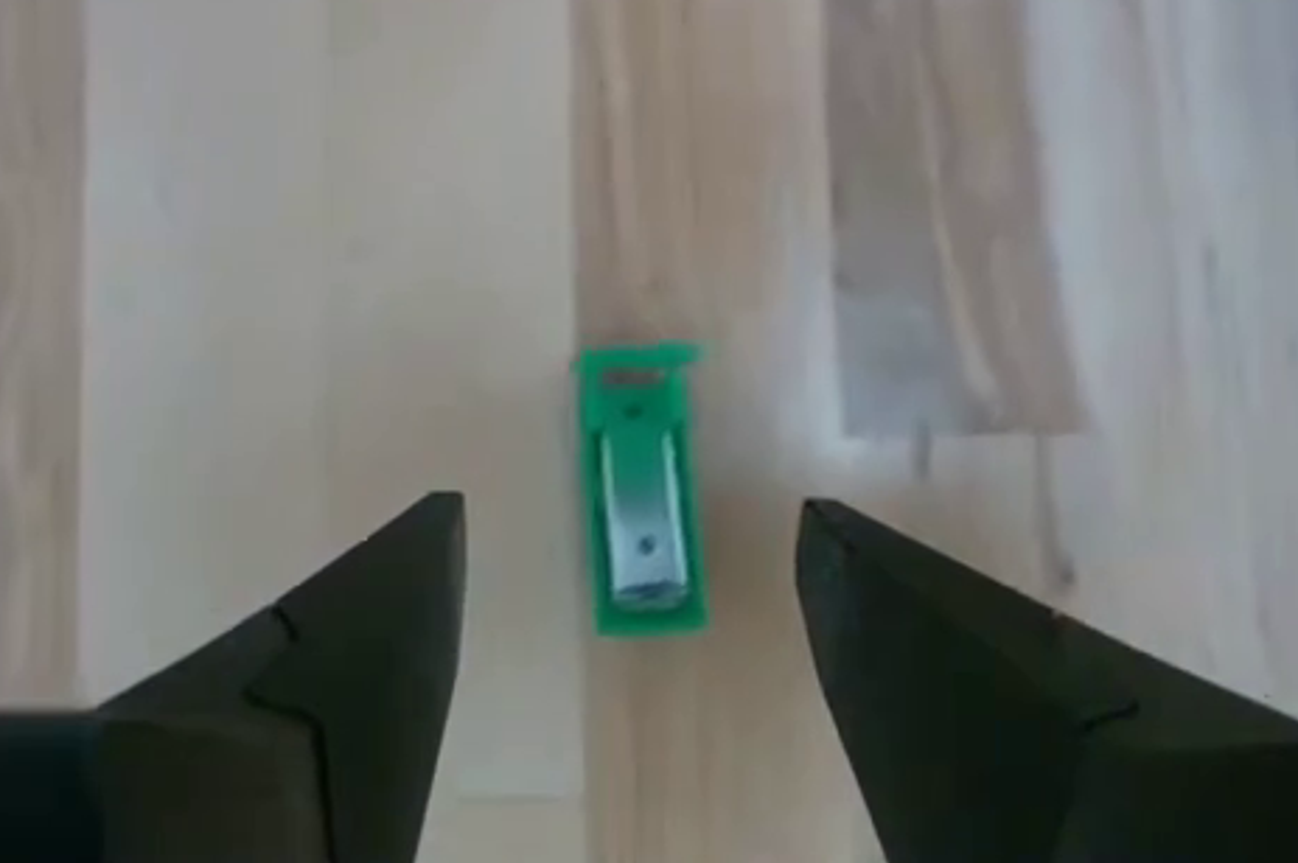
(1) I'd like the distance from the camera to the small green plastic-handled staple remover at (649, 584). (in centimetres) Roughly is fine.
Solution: 13
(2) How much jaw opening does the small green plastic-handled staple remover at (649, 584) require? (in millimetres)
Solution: 16
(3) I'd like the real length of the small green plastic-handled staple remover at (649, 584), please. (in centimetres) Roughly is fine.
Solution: 5
